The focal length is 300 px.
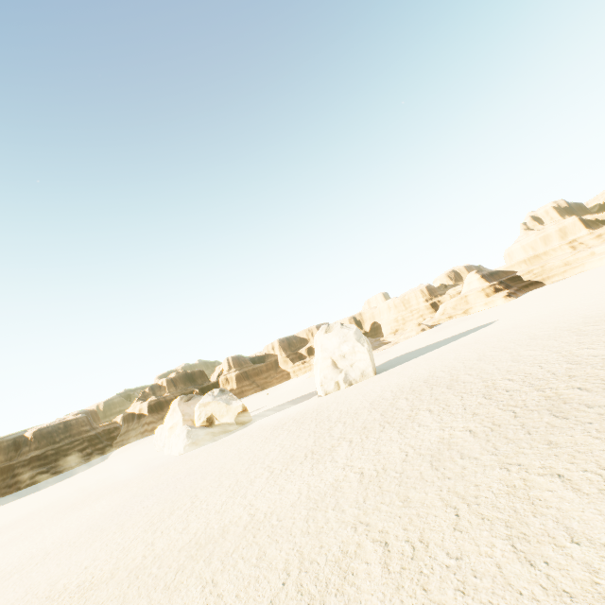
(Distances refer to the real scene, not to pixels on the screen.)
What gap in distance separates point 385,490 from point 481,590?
386 centimetres

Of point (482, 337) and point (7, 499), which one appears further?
point (7, 499)

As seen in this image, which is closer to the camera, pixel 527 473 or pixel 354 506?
pixel 527 473

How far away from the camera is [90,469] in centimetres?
5803

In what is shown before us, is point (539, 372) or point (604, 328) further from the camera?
point (604, 328)

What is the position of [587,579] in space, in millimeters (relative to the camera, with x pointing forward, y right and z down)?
(3908, 3682, 3572)

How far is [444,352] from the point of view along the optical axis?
2889 centimetres

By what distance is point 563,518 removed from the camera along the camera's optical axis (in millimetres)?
4965

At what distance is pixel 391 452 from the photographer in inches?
407

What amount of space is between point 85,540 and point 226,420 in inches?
731

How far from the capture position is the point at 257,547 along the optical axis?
7.69 m

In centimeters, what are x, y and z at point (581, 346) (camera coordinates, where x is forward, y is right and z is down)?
(1382, 1276, 201)

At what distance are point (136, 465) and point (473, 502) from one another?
39633mm

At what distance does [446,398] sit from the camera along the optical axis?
14008 mm

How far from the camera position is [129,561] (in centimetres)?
989

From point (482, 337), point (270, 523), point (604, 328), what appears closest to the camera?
point (270, 523)

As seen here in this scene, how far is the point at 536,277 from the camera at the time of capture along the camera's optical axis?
245 feet

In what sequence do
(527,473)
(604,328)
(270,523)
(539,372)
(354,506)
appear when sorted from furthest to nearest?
1. (604,328)
2. (539,372)
3. (270,523)
4. (354,506)
5. (527,473)

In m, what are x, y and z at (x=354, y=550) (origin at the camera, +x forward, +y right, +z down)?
(6.16, 1.07, 5.06)

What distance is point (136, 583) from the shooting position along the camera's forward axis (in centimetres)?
827

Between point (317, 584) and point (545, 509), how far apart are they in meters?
4.33

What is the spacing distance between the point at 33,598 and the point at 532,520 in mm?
14840

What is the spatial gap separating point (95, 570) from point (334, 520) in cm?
895
